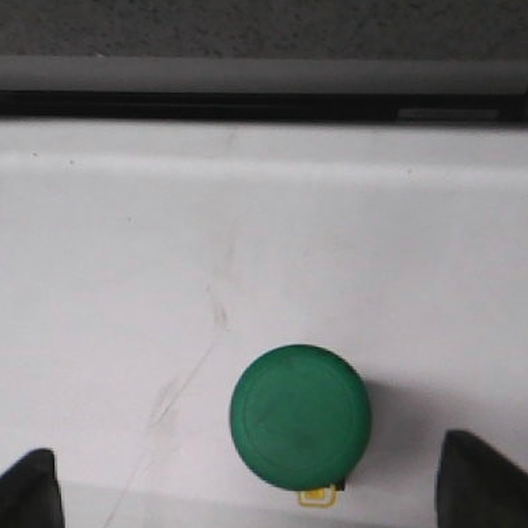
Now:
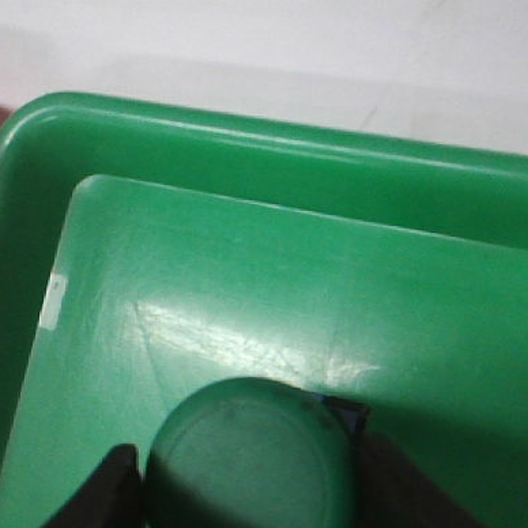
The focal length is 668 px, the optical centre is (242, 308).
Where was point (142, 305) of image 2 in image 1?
out of view
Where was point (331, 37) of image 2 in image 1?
[75, 447]
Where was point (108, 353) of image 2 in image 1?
out of view
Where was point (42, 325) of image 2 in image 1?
out of view
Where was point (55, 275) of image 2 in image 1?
out of view
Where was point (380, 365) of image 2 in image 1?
out of view
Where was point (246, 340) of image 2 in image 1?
out of view
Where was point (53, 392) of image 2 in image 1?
out of view
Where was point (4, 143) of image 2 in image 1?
out of view
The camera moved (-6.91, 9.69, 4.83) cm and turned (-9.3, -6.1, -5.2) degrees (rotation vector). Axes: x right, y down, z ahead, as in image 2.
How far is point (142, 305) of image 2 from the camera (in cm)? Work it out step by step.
Same point in image 1: out of view, so can't triangulate
Depth by eye ≈ 23.2 cm
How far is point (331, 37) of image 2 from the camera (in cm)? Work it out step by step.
Same point in image 1: (75, 447)
Lens distortion: small
Without the rotation = (75, 447) rotated by (9.3, 6.1, 5.2) degrees = (145, 323)
Disparity in y = 323 - 37 = 286 px
Pixels from centre = 323 - 308 = 15 px
Depth = (focal length * move down - pixels from centre * move ahead) / disparity = (668 * 9.69 - 15 * 4.83) / 286 = (6472.92 - 72.45) / 286 = 6400.47 / 286 = 22.4 cm
